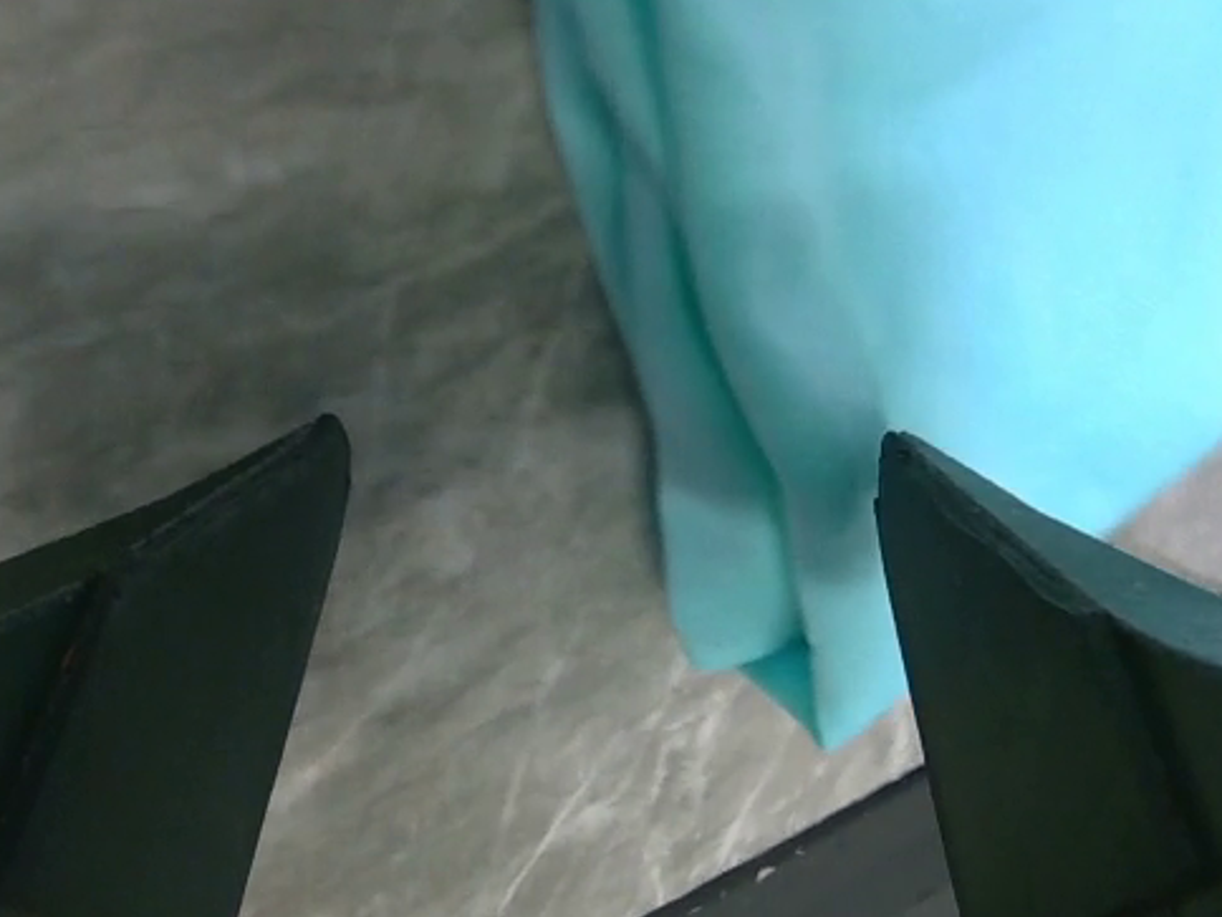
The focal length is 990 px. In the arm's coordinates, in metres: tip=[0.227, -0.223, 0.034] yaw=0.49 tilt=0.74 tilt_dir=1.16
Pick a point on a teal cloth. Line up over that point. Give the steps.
Teal cloth: pixel (1001, 61)
Going straight down, the gripper lands at: (525, 381)
Error right in the image ≈ 0.072 m
Error up in the image ≈ 0.051 m
Image right, in the arm's axes = (cos(yaw), sin(yaw)) = (cos(0.49), sin(0.49)) = (0.882, 0.471)
Image up, in the arm's axes = (-sin(yaw), cos(yaw)) = (-0.471, 0.882)
Move = error right × image right + error up × image up = 0.072 × (0.882, 0.471) + 0.051 × (-0.471, 0.882) = (0.039, 0.079) m
New position = tip + move = (0.227, -0.223) + (0.039, 0.079) = (0.266, -0.144) m
Length of the move = √(0.039² + 0.079²) = 0.088 m
Already lined up (within 0.02 m)? 0.088 ≥ 0.02, so no
